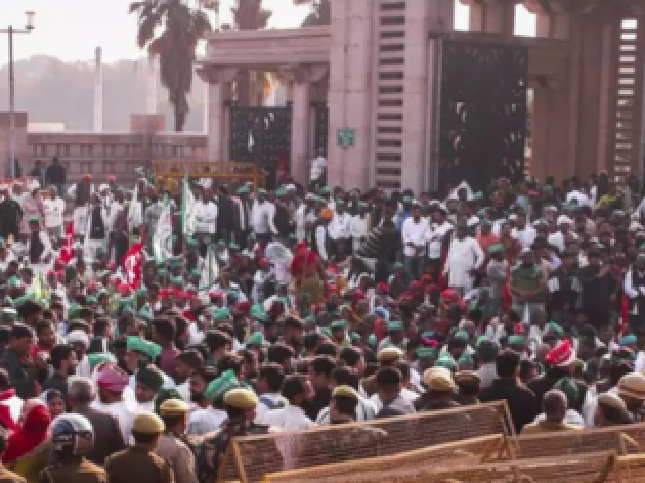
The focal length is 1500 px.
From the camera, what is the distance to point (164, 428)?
8.99 metres

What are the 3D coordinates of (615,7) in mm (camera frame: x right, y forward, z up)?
(6364, 33407, 5095)

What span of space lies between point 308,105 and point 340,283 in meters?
12.9

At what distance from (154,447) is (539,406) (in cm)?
385

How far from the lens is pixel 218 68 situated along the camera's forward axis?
35476 mm

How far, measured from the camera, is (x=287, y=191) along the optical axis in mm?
27440

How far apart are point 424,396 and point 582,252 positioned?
8573 mm

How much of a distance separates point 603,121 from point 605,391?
22.9m

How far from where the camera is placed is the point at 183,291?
56.4ft

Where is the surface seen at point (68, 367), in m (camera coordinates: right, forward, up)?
(-1.99, 11.60, -0.99)

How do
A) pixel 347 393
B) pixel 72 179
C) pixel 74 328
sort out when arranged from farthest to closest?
pixel 72 179
pixel 74 328
pixel 347 393

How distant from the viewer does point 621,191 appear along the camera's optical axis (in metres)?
25.1

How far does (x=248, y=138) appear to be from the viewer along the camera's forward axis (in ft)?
113

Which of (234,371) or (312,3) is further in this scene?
(312,3)

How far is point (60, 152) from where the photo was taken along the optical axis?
37691mm

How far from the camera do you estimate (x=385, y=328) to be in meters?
15.4

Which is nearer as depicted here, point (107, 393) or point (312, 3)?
point (107, 393)

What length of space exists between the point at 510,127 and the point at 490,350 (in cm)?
1851

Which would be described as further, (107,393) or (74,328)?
(74,328)

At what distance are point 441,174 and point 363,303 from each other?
37.5 feet

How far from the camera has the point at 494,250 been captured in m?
19.6

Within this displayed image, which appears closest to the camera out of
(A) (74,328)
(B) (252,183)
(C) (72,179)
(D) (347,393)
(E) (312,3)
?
(D) (347,393)

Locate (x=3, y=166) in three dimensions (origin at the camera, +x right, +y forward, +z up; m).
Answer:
(-7.95, 37.00, 1.86)
